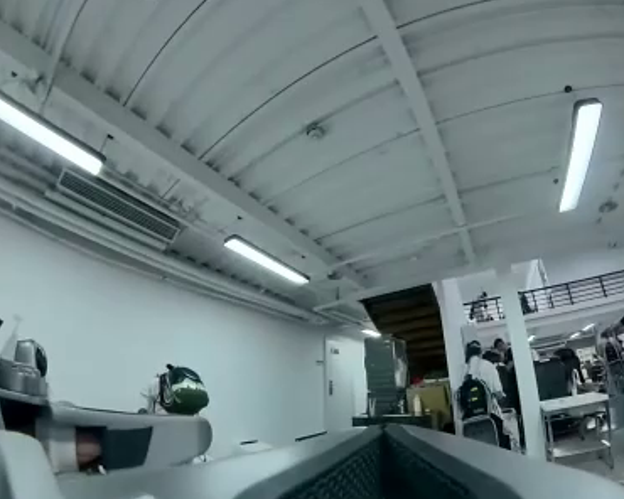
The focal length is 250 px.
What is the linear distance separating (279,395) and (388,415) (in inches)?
75.97

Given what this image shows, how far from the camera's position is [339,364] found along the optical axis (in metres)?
4.903

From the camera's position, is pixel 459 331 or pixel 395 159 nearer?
pixel 395 159

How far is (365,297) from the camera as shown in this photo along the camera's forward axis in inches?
150.84

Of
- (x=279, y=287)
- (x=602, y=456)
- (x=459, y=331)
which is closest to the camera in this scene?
(x=602, y=456)

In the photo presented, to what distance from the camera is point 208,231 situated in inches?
111.34

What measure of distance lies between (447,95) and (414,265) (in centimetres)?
232.8

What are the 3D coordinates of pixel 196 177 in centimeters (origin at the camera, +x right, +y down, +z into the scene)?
(-91.4, -57.1, 206.2)

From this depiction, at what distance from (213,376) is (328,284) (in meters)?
2.051

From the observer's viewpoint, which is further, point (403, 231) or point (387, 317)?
point (387, 317)

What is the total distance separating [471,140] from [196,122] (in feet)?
6.545

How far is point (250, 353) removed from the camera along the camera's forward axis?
12.028 ft

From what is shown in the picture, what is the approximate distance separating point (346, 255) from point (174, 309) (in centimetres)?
221.4

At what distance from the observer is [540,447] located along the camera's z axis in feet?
4.565

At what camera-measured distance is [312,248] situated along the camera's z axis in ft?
9.718

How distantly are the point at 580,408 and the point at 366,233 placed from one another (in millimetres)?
3014

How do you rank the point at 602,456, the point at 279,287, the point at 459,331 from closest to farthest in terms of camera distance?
the point at 602,456 < the point at 459,331 < the point at 279,287

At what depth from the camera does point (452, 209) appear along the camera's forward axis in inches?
83.40

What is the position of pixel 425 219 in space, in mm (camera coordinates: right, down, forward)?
(1163, -343, 2512)

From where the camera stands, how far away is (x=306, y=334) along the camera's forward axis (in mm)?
4693

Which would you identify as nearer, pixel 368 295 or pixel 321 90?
pixel 321 90

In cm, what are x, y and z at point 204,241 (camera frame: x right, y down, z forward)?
(-126.9, -11.2, 312.3)

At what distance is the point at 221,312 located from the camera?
3554mm
